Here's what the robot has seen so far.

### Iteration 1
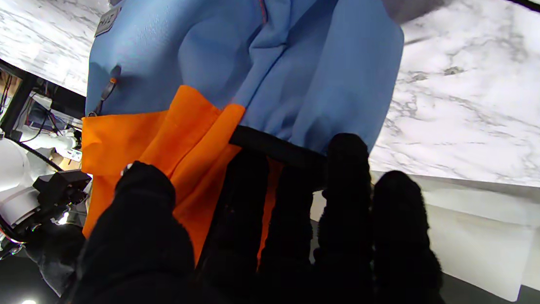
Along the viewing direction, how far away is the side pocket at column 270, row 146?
0.122 metres

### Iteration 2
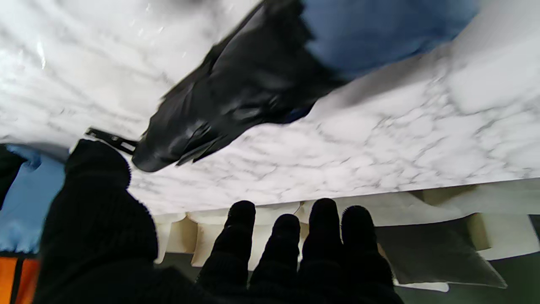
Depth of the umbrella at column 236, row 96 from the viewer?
0.112 metres
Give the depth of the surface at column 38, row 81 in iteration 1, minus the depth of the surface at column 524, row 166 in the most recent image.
0.754 metres
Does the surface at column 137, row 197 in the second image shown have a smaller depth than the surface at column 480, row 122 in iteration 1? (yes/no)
no
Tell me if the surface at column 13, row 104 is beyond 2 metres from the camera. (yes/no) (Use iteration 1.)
no
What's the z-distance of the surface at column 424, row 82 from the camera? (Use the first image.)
0.225 metres
